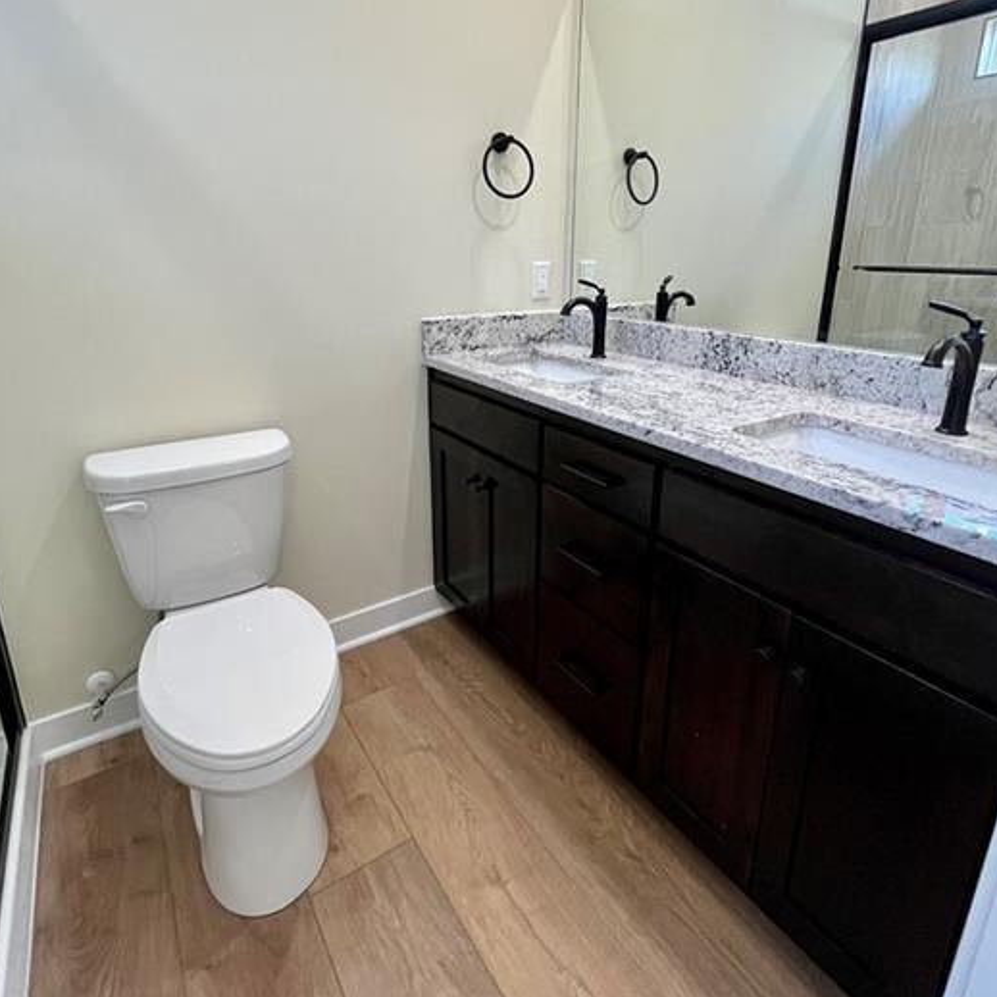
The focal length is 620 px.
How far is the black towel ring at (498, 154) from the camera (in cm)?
186.6
